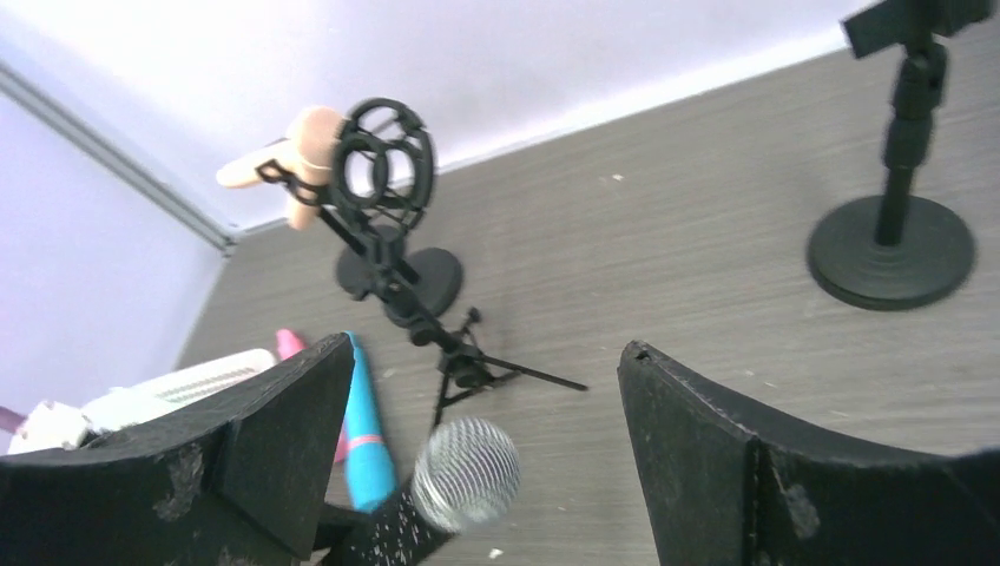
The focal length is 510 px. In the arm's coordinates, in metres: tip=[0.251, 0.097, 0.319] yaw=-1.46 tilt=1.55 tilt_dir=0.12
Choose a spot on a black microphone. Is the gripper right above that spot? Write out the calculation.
Black microphone: at (456, 494)
Where the gripper would land: (680, 553)
Error right in the picture ~ -0.061 m
Error up in the picture ~ -0.007 m (measured parallel to the ground, though from here the point appears above the landing spot)
Picture right, in the arm's axes = (cos(yaw), sin(yaw)) = (cos(-1.46), sin(-1.46)) = (0.111, -0.994)
Picture up, in the arm's axes = (-sin(yaw), cos(yaw)) = (0.994, 0.111)
Move = error right * picture right + error up * picture up = -0.061 * (0.111, -0.994) + (-0.007) * (0.994, 0.111) = (-0.014, 0.060) m
Target = tip + move = (0.251, 0.097) + (-0.014, 0.060) = (0.237, 0.157) m
Distance to move = sqrt((-0.014)**2 + 0.060**2) = 0.062 m
Lined up (within 0.02 m)? 0.062 >= 0.02, so no
